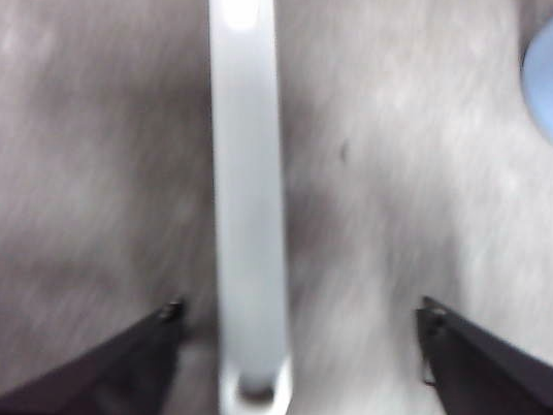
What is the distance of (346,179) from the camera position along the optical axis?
157 millimetres

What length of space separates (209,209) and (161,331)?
4.4 cm

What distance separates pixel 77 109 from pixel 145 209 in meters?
0.035

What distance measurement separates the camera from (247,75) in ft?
0.450

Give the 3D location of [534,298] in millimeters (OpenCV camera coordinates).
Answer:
(92, 33, 163)

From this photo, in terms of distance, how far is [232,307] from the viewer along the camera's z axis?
0.131 meters

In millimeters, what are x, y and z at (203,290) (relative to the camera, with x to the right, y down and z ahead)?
(-22, 25, 140)

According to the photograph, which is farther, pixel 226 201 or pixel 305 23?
pixel 305 23

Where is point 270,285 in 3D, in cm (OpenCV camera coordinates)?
(-0.2, 2.2, 13.0)

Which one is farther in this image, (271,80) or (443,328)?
(271,80)

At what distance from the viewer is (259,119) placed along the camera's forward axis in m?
0.136

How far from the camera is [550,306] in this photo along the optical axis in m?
0.164

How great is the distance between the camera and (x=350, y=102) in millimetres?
163

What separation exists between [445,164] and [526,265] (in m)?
0.047

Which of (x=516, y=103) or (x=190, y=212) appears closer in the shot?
(x=190, y=212)

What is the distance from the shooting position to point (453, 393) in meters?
0.108

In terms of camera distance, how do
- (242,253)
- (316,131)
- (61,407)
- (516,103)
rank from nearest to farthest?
(61,407) → (242,253) → (316,131) → (516,103)

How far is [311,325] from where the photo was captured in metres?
0.145

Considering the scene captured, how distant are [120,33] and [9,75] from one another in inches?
1.34

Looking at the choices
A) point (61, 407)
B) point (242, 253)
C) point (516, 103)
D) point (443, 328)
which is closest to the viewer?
point (61, 407)

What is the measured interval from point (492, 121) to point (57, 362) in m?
0.165

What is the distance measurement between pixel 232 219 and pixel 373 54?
83 mm

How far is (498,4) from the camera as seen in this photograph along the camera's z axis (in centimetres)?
18.6
